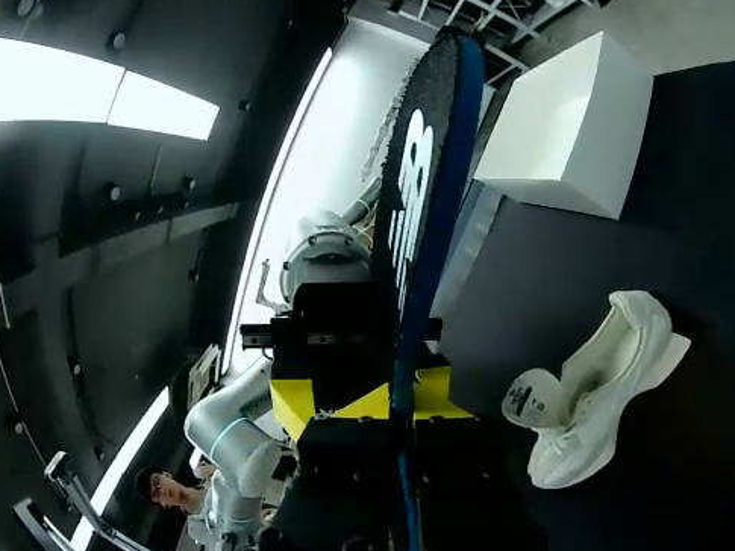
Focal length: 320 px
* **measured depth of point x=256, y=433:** 0.5 m.
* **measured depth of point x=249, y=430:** 0.5 m.
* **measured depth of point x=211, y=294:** 5.1 m.
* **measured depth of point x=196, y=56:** 2.4 m.
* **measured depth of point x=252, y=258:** 4.9 m.
